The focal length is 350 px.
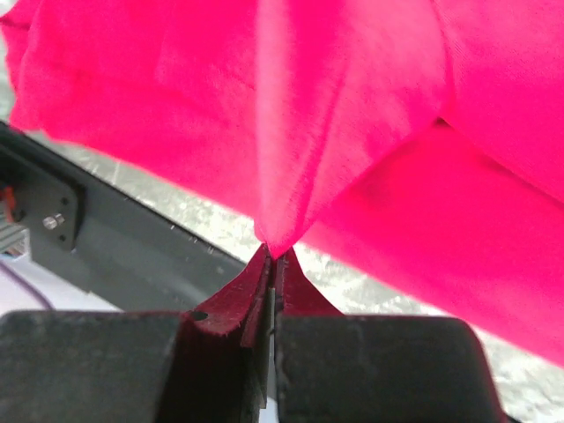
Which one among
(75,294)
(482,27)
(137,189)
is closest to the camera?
(482,27)

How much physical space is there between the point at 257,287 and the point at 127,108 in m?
0.17

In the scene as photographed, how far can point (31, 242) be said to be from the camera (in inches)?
12.21

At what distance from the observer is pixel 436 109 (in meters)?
0.15

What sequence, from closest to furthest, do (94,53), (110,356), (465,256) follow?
(110,356) < (465,256) < (94,53)

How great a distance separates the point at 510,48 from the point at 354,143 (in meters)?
0.07

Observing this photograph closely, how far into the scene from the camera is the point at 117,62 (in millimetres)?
204

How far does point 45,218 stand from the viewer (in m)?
0.28

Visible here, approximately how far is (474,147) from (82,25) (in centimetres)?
22.7

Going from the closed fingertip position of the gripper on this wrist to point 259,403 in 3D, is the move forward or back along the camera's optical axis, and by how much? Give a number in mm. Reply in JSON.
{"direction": "back", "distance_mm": 73}

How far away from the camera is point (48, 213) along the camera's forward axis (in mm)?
276

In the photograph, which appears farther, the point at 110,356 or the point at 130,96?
the point at 130,96

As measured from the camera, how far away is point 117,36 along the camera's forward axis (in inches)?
7.77

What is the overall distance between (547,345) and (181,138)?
239 mm

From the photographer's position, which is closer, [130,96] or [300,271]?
[300,271]

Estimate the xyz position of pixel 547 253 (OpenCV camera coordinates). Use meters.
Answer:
(0.129, 0.022, 0.172)

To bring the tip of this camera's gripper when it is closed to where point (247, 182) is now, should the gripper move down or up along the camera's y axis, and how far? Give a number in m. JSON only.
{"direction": "up", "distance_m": 0.034}

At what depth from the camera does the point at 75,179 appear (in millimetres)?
260

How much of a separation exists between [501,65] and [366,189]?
0.264 feet

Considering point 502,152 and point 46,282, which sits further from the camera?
point 46,282

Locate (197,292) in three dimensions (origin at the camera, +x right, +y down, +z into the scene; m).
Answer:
(-0.072, 0.065, 0.273)

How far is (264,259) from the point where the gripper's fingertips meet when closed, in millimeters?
29

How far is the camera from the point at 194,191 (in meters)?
0.22

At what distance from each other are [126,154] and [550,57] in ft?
0.73

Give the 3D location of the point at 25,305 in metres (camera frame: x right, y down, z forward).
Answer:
(-0.267, 0.097, 0.347)

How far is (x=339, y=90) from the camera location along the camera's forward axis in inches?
5.91

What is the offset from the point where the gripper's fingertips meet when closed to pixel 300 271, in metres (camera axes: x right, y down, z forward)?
(0.009, 0.001, -0.041)
